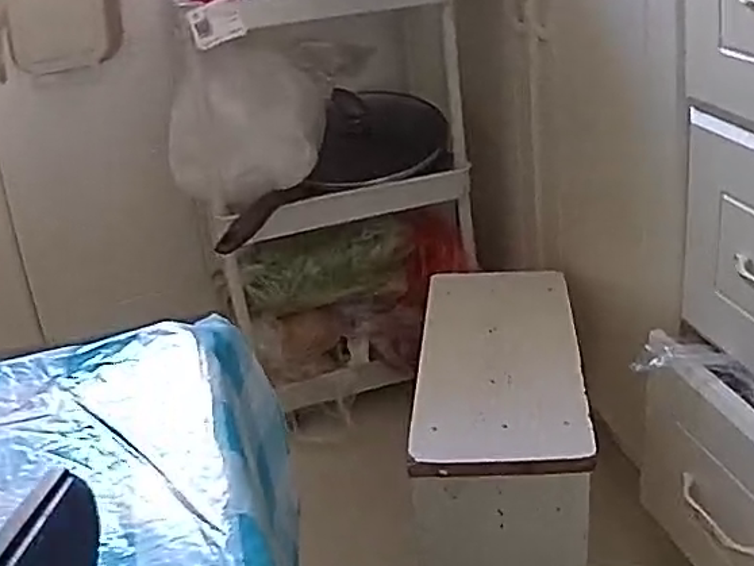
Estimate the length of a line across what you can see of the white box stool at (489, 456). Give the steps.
True size ≈ 16.4 cm
Opposite edges: (408, 458), (594, 454)
Size in pixels = √((594 − 408)² + (458 − 454)²) = 186 px
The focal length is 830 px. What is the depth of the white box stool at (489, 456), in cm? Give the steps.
Distance = focal length × true size ÷ size in pixels = 830 × 16.4 ÷ 186 = 73.2 cm
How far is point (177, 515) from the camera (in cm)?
41.0
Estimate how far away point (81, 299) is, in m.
1.296
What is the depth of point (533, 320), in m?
0.932
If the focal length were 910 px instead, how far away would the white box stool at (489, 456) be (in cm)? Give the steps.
Distance = focal length × true size ÷ size in pixels = 910 × 16.4 ÷ 186 = 80.2 cm
